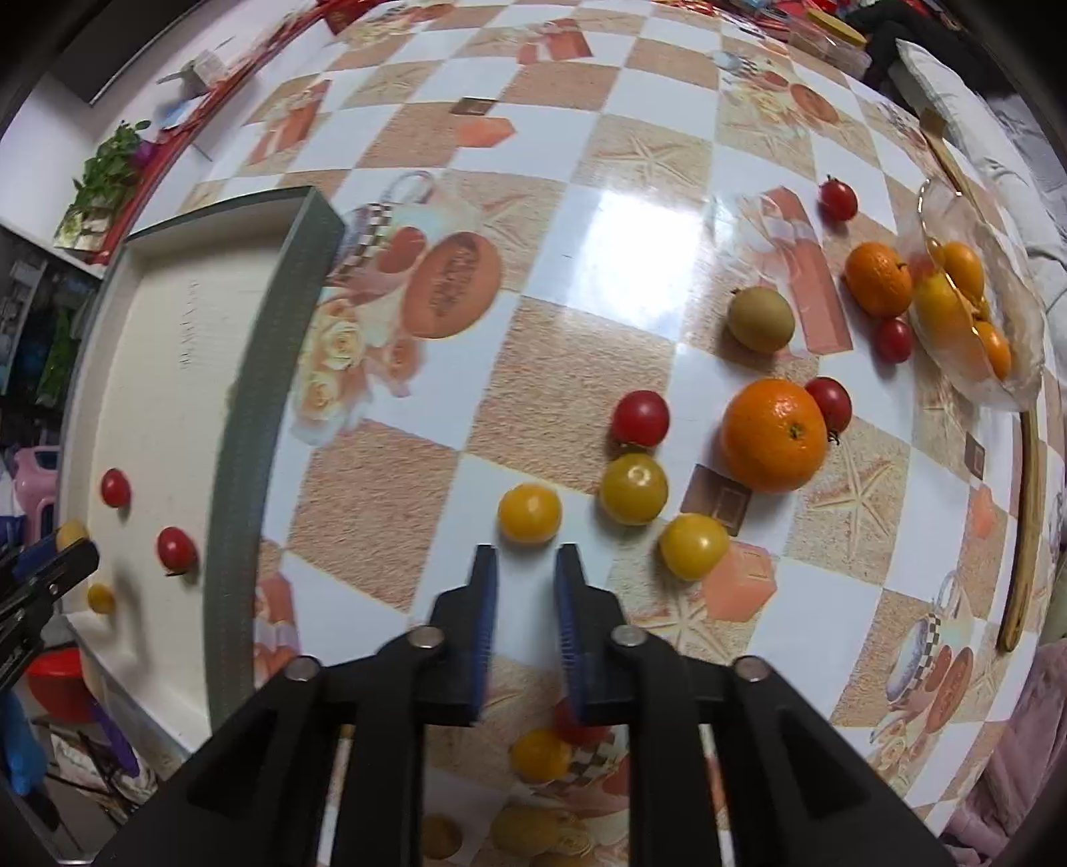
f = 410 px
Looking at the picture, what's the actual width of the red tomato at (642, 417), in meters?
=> Around 0.02 m
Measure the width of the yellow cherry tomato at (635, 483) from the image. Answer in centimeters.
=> Around 2 cm
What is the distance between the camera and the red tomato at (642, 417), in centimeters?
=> Around 13 cm
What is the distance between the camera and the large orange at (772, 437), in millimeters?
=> Around 108 mm
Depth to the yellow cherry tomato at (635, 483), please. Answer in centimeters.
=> Around 12 cm
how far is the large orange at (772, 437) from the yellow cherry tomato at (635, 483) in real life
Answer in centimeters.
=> Around 5 cm
